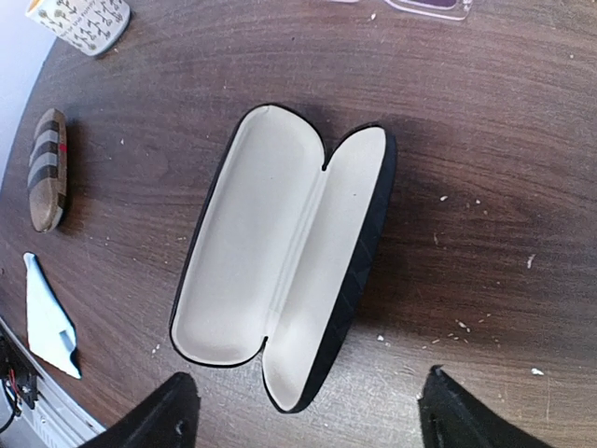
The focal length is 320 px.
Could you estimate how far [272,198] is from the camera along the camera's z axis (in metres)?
0.180

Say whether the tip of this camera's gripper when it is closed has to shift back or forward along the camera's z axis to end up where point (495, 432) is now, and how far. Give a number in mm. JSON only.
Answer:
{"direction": "back", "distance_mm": 40}

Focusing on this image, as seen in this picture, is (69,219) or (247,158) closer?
(247,158)

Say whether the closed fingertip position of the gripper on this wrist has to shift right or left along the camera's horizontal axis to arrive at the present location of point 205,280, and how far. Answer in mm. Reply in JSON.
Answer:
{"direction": "left", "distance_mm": 54}

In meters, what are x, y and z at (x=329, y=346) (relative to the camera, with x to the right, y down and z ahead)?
(0.012, 0.056, 0.135)

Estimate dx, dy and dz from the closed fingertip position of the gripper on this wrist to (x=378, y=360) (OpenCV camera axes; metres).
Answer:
(0.043, 0.028, 0.080)

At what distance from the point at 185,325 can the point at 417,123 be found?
0.606 ft

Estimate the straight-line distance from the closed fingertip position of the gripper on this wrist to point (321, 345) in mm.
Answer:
43

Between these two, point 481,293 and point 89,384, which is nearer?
point 481,293

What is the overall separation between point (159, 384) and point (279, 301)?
0.442 feet

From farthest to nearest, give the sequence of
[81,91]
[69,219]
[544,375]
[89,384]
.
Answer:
[81,91] > [69,219] > [89,384] > [544,375]

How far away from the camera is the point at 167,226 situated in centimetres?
23.3

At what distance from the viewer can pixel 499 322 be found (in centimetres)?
15.4

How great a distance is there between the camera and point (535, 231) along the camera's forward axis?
15.4 centimetres

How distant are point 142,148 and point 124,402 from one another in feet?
0.768

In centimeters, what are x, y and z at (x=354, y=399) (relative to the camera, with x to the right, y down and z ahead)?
(3.2, 10.9, 17.2)

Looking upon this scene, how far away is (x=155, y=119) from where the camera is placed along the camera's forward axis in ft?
0.844

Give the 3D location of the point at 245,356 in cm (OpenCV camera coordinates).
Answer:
(-3.6, 8.4, 18.5)

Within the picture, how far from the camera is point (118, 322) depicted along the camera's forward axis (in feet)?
0.778

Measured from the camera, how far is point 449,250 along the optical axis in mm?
170

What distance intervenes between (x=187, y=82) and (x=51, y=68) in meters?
0.375

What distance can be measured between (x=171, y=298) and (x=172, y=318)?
0.067 meters

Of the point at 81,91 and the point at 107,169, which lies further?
the point at 81,91

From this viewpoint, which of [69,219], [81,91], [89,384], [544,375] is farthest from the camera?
[81,91]

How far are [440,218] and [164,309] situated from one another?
0.206m

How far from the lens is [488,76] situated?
0.575ft

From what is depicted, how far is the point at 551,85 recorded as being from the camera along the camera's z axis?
15.9 centimetres
